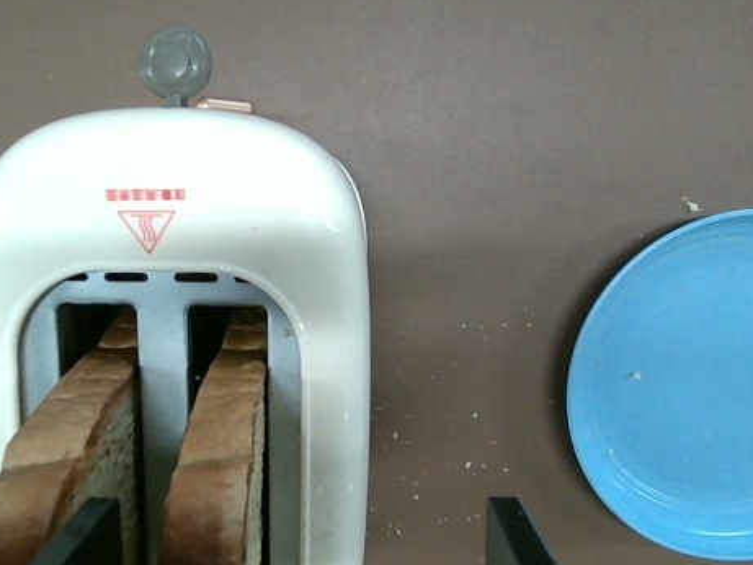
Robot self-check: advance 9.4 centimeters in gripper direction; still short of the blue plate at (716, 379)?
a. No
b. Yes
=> b.
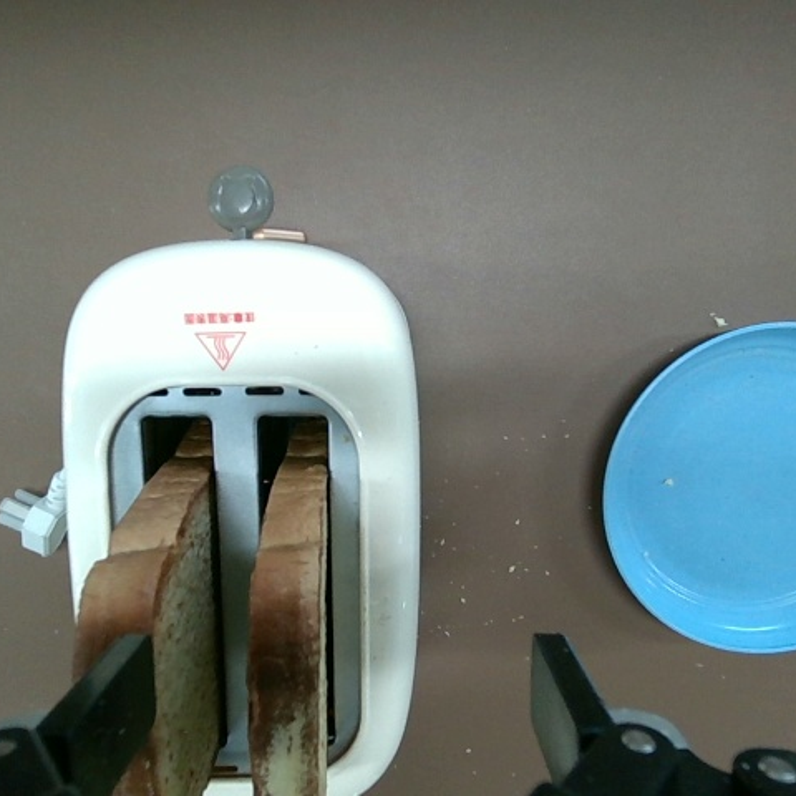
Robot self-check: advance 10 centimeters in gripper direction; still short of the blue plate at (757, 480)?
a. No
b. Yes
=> b.
